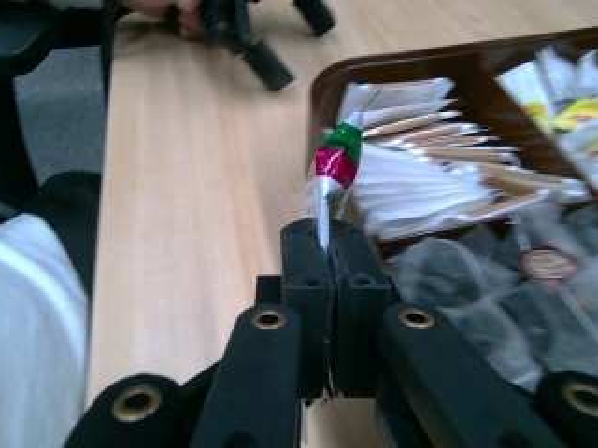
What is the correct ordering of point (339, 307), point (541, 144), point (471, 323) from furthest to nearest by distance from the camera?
1. point (541, 144)
2. point (471, 323)
3. point (339, 307)

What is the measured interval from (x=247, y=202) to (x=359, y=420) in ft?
0.463

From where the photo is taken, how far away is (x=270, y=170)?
27.8cm

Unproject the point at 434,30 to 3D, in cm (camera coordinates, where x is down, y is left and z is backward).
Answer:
(-18.6, -13.0, -39.4)

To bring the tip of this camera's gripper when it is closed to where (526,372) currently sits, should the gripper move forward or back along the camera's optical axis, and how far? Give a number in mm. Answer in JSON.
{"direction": "forward", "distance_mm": 37}

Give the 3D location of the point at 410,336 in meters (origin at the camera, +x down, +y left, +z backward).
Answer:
(0.018, -0.018, -0.067)

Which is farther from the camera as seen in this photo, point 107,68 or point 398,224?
point 107,68

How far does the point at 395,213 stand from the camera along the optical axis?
0.634 ft

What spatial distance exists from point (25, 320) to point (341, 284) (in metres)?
0.193

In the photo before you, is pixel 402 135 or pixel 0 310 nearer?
pixel 0 310

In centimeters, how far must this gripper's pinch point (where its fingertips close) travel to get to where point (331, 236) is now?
1.0

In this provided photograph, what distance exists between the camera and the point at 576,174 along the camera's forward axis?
21.5 centimetres

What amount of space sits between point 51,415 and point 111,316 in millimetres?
51

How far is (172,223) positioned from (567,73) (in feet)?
0.909

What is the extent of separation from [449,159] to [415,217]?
2.39 inches

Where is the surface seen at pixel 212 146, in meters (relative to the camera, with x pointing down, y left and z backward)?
(-0.056, 0.063, -0.290)

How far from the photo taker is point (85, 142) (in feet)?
4.015

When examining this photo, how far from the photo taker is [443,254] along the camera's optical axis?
0.177 m

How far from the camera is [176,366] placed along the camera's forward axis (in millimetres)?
196

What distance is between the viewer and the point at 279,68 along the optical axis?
1.009 ft

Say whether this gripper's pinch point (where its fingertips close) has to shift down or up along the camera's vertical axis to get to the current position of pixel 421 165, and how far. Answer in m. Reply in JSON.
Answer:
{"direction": "up", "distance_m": 0.037}

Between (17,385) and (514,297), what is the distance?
224 mm

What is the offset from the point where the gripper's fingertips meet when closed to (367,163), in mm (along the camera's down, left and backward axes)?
(-38, -30, -100)

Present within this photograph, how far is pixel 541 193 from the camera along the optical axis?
7.93 inches

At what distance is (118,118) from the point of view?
11.97 inches

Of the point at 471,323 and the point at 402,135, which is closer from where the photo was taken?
the point at 471,323

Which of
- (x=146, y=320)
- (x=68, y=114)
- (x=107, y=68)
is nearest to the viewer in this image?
(x=146, y=320)
